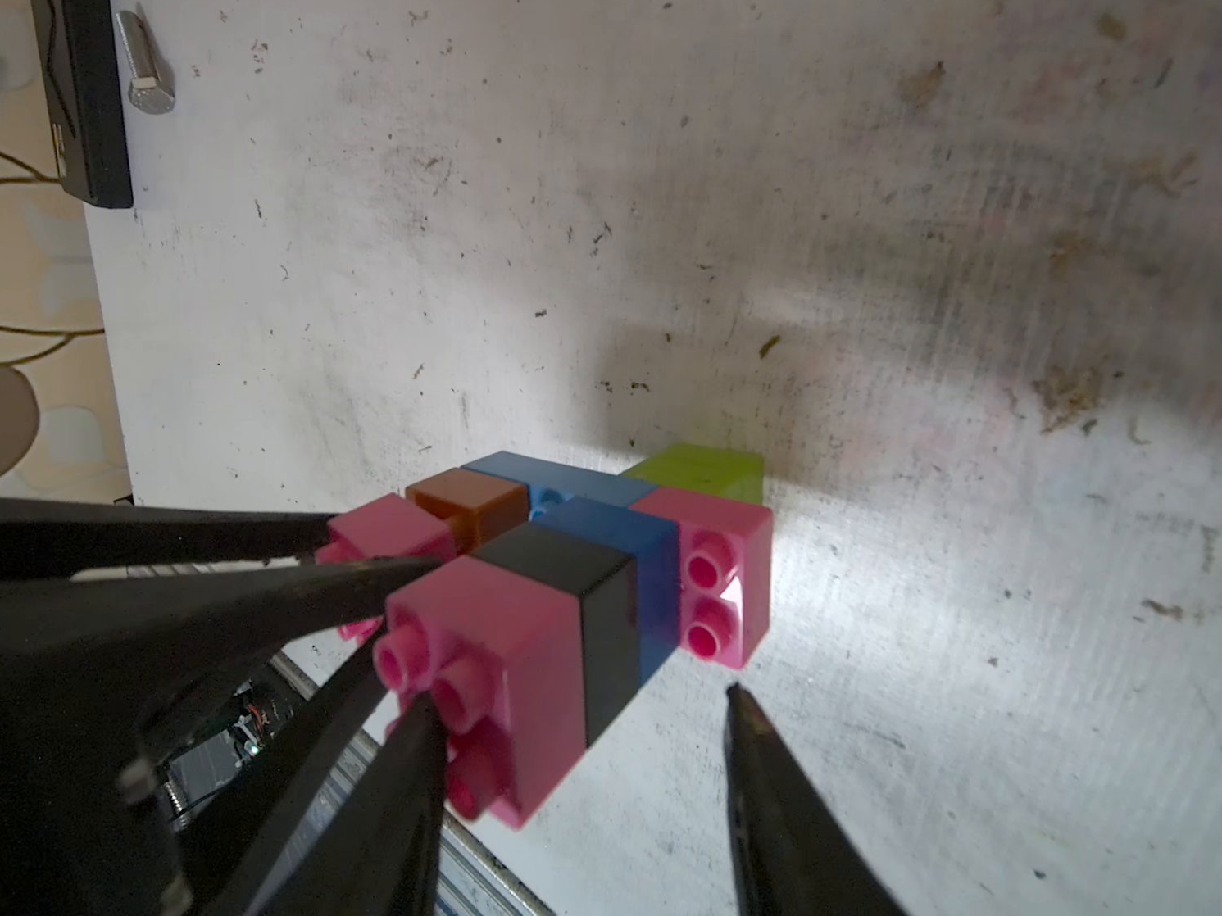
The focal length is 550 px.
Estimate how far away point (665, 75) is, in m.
0.168
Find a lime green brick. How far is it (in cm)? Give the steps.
Location: (687, 467)
Edge pixels: (649, 458), (762, 480)
Span in the image = sqrt((762 - 649)^2 + (480 - 458)^2) = 115 px
Physical span: about 3.6 cm
Distance from the camera = focal length * physical span / span in the image = 550 * 3.6 / 115 = 17.2 cm
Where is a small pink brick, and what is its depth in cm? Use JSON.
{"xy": [725, 528], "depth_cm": 13.3}
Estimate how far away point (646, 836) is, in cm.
23.3
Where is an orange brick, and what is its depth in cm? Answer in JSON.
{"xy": [485, 504], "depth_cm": 15.7}
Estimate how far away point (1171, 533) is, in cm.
12.3
